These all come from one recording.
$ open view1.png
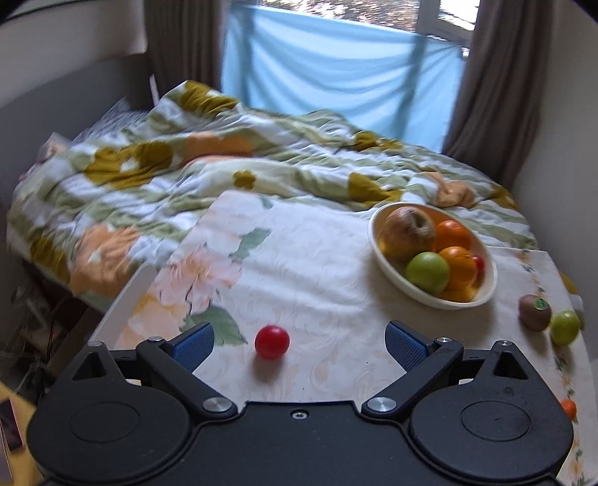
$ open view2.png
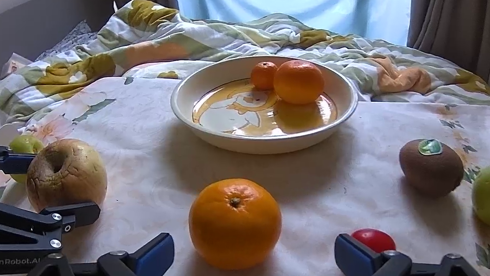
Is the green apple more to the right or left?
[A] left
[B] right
A
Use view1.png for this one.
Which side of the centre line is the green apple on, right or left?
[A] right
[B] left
A
